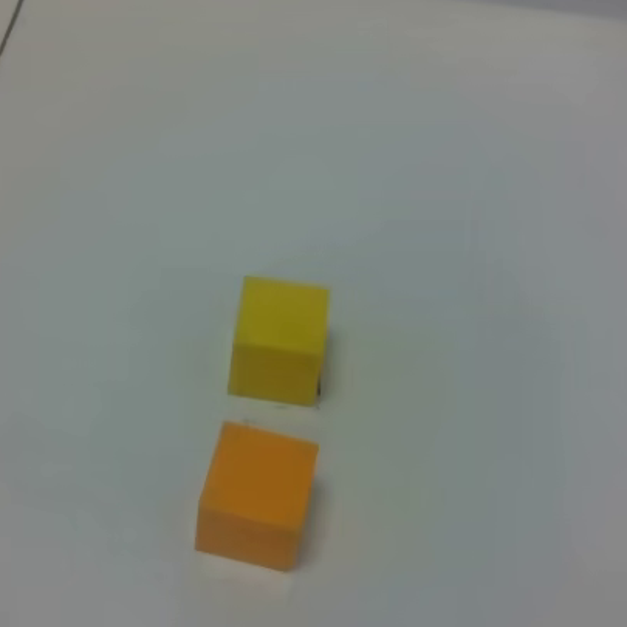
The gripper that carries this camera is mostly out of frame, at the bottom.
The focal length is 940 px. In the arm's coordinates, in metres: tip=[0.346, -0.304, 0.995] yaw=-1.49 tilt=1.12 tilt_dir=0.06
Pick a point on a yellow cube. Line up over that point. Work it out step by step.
Yellow cube: pixel (277, 341)
Going straight down, the gripper lands: below the image
Error right in the image: about 0.024 m
Error up in the image: about 0.221 m
Image right, in the arm's axes = (cos(yaw), sin(yaw)) = (cos(-1.49), sin(-1.49)) = (0.081, -0.997)
Image up, in the arm's axes = (-sin(yaw), cos(yaw)) = (0.997, 0.081)
Move = error right * image right + error up * image up = 0.024 * (0.081, -0.997) + 0.221 * (0.997, 0.081) = (0.222, -0.006) m
Goal = tip + move = (0.346, -0.304) + (0.222, -0.006) = (0.568, -0.310) m
Distance to move = sqrt(0.222^2 + (-0.006)^2) = 0.222 m
Lined up already (within 0.02 m)? 0.222 >= 0.02, so no
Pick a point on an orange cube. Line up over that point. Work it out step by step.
Orange cube: pixel (259, 494)
Going straight down, the gripper lands: below the image
Error right in the image: about 0.015 m
Error up in the image: about 0.146 m
Image right, in the arm's axes = (cos(yaw), sin(yaw)) = (cos(-1.49), sin(-1.49)) = (0.081, -0.997)
Image up, in the arm's axes = (-sin(yaw), cos(yaw)) = (0.997, 0.081)
Move = error right * image right + error up * image up = 0.015 * (0.081, -0.997) + 0.146 * (0.997, 0.081) = (0.147, -0.003) m
Goal = tip + move = (0.346, -0.304) + (0.147, -0.003) = (0.493, -0.307) m
Distance to move = sqrt(0.147^2 + (-0.003)^2) = 0.147 m
Lined up already (within 0.02 m)? 0.147 >= 0.02, so no
